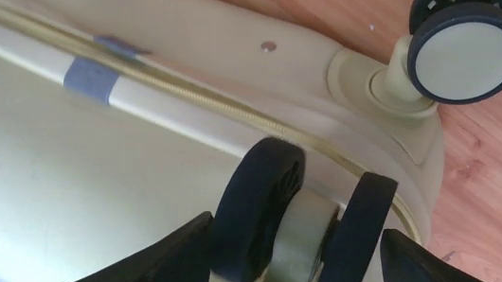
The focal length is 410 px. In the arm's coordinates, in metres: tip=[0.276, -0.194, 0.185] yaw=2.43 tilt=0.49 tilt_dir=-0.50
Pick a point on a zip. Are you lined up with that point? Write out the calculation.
Zip: pixel (203, 96)
Where the gripper would land: (297, 228)
Gap right in the picture ≈ -0.083 m
Gap up in the picture ≈ -0.017 m (as if seen from straight overhead; perspective puts the point's pixel above the landing spot)
Picture right, in the arm's axes = (cos(yaw), sin(yaw)) = (cos(2.43), sin(2.43)) = (-0.757, 0.653)
Picture up, in the arm's axes = (-sin(yaw), cos(yaw)) = (-0.653, -0.757)
Move = gap right × picture right + gap up × picture up = -0.083 × (-0.757, 0.653) + (-0.017) × (-0.653, -0.757) = (0.074, -0.041) m
New position = tip + move = (0.276, -0.194) + (0.074, -0.041) = (0.350, -0.235) m
Distance to move = √(0.074² + (-0.041)²) = 0.085 m
Lined up (within 0.02 m)? 0.085 ≥ 0.02, so no
